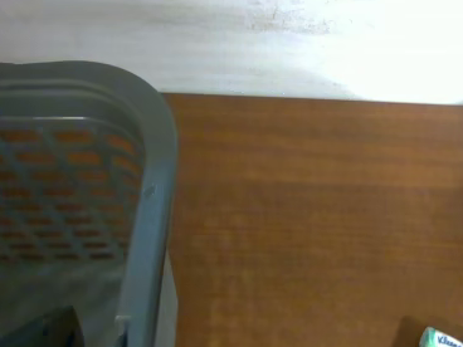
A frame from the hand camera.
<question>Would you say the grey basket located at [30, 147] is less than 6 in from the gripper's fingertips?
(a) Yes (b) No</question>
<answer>(b) No</answer>
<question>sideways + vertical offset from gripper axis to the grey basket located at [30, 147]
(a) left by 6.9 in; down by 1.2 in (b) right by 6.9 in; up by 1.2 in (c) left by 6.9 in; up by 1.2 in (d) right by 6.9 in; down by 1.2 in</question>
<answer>(a) left by 6.9 in; down by 1.2 in</answer>
